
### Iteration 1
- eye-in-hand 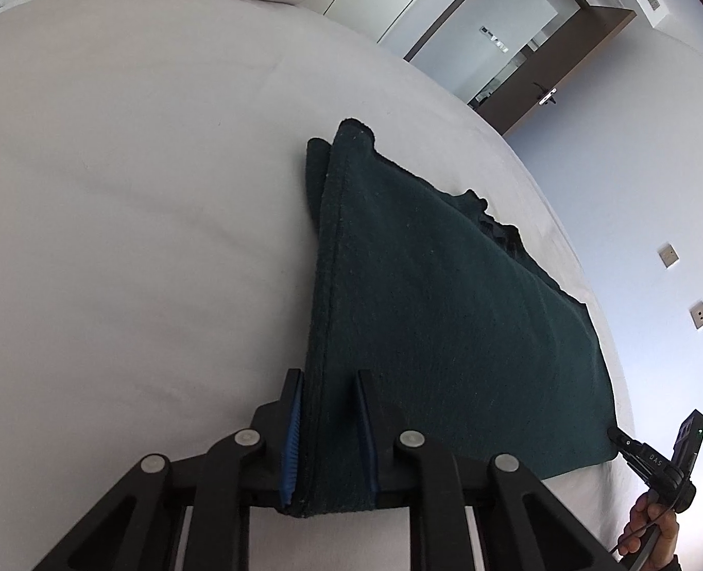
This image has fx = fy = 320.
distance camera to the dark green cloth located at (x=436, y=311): 7.0 in.

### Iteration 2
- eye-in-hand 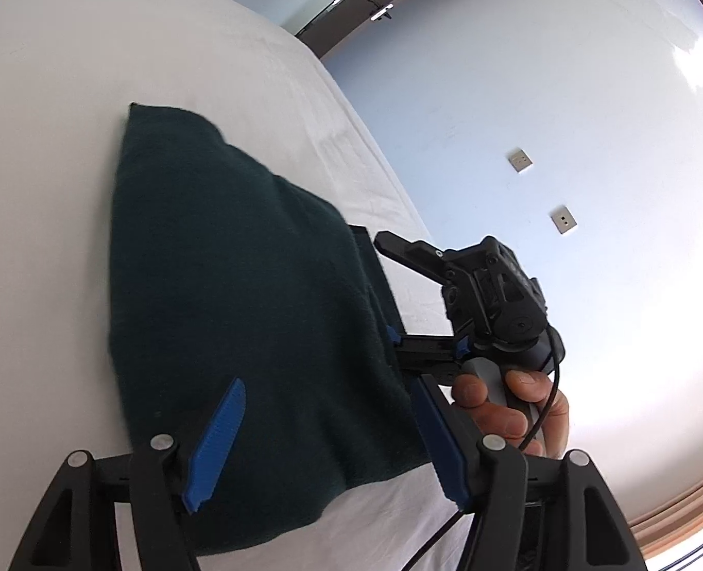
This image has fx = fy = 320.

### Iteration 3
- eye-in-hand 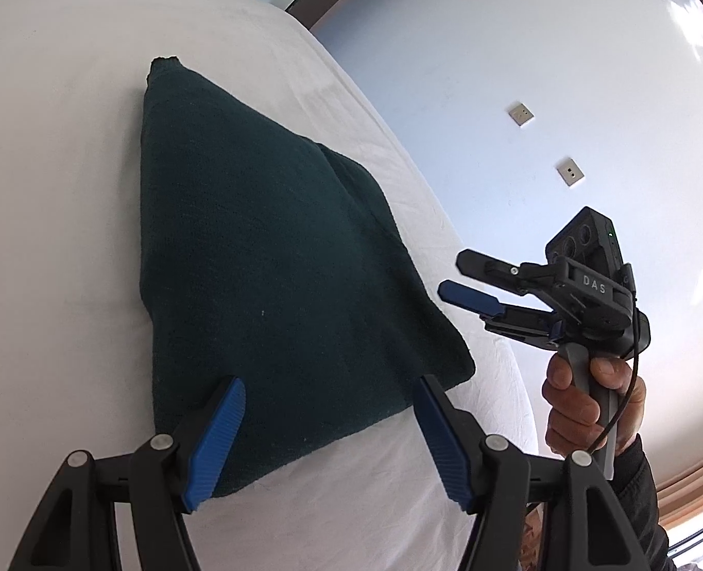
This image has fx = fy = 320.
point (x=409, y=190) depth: 18.8 in.
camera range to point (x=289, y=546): 4.7 in.
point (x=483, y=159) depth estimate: 48.7 in.
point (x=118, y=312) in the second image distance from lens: 5.0 in.
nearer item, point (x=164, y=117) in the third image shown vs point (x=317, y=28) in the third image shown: Point (x=164, y=117) in the third image shown.
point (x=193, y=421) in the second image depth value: 3.3 in.
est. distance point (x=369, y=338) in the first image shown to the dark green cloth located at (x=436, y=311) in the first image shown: 2.2 in.
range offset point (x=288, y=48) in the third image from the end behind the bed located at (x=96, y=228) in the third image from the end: 10.3 in.
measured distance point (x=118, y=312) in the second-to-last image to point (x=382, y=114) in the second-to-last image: 72.2 in.
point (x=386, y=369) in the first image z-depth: 5.5 in.
